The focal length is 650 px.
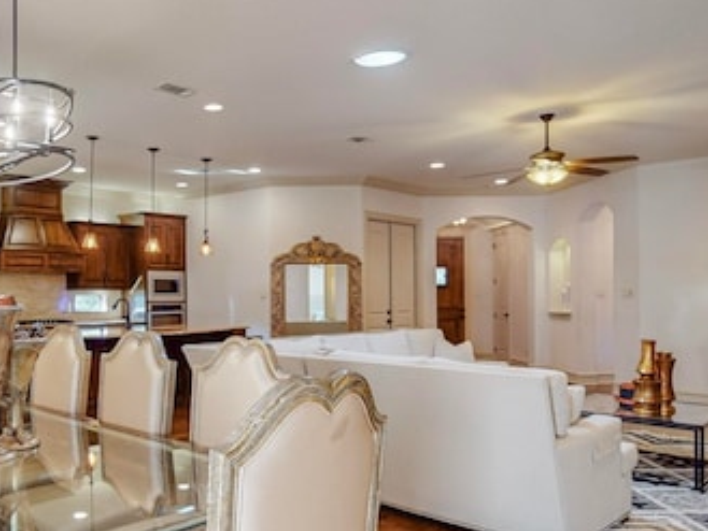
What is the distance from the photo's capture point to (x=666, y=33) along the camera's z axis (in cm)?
390

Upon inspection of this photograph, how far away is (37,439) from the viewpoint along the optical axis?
2.30 meters

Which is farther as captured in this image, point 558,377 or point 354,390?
point 558,377

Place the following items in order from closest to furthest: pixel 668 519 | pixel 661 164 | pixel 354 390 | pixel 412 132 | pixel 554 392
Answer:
pixel 354 390
pixel 554 392
pixel 668 519
pixel 412 132
pixel 661 164

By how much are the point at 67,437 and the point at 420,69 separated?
3066mm

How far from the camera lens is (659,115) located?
5675 mm

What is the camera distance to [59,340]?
311cm

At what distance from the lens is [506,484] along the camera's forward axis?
3.23 m

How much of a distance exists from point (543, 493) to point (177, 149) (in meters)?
4.58

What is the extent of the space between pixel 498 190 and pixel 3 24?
710 centimetres

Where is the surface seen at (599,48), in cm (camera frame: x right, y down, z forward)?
(135, -122, 408)

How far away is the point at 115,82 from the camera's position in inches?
163

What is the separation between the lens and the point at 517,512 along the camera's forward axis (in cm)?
320

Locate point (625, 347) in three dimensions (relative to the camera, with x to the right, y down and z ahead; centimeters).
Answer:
(299, 95, 795)

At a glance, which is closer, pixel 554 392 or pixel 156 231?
pixel 554 392

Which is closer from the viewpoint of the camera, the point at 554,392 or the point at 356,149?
the point at 554,392

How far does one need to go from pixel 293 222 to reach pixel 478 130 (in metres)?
2.96

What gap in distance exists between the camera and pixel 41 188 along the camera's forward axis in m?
7.06

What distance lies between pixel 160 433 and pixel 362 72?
2.65m

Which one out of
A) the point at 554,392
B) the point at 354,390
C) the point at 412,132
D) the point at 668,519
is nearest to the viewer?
the point at 354,390

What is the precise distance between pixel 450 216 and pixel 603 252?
2127mm

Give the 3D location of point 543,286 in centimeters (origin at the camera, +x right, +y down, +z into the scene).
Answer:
(258, 33, 974)

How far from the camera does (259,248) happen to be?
8.25 metres
